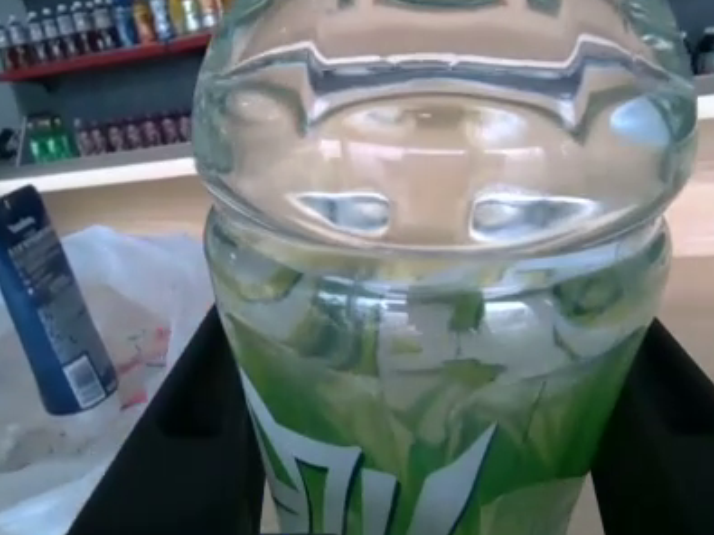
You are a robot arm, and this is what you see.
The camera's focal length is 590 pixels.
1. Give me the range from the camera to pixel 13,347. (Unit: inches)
It's 19.4 in away.
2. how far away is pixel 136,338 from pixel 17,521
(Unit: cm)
They're about 27.3 cm apart.
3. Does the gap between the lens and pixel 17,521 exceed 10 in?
Yes.
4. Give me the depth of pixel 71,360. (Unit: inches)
18.0 in from the camera.
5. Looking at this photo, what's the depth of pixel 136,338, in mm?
The camera is 562 mm from pixel 136,338.
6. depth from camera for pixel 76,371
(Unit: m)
It's about 0.462 m away.
